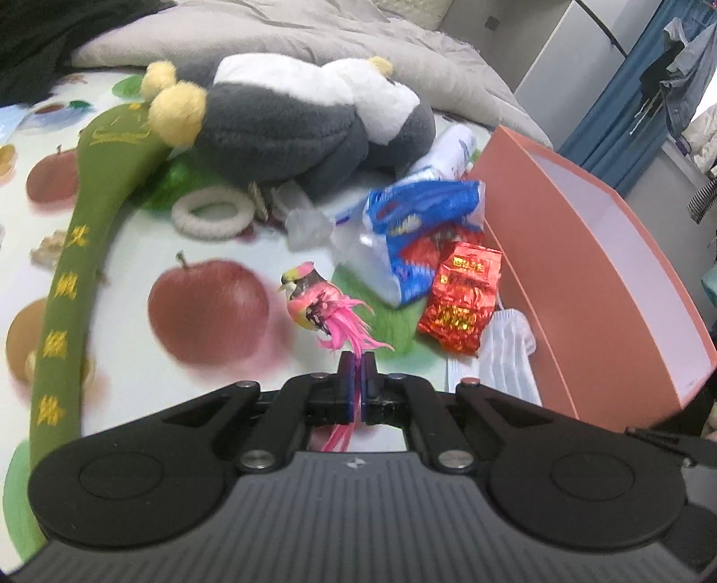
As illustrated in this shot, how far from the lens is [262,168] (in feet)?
0.798

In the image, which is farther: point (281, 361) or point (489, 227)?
point (489, 227)

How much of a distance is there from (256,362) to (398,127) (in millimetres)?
257

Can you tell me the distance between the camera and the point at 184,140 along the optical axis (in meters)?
0.198

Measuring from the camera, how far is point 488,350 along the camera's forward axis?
0.249 m

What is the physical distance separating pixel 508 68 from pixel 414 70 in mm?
1636

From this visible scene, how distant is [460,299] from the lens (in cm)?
25.3

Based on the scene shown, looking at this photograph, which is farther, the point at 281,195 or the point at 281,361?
the point at 281,195

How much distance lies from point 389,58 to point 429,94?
11.3 centimetres

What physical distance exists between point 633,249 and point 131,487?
24.56 inches

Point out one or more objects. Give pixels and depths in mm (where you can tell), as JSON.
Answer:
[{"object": "big grey-and-white plush penguin", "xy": [309, 117], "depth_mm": 241}, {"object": "feathered toy bird", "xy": [321, 309], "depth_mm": 174}, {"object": "fruit-patterned sheet", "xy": [134, 250], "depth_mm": 213}, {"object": "long green embroidered cushion", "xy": [85, 215], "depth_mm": 172}, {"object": "white fuzzy ring", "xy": [210, 213]}, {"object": "blue plastic bag", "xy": [421, 215], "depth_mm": 280}]

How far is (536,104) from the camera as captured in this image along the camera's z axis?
1.698m

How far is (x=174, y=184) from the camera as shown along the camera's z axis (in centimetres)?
26.7

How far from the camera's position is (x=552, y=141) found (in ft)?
6.584

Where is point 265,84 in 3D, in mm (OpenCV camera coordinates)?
(-72, -154, 223)

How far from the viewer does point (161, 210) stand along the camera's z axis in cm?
24.5

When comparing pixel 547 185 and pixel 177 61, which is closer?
pixel 547 185

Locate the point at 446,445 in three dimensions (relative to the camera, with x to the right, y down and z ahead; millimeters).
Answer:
(19, 35, 65)
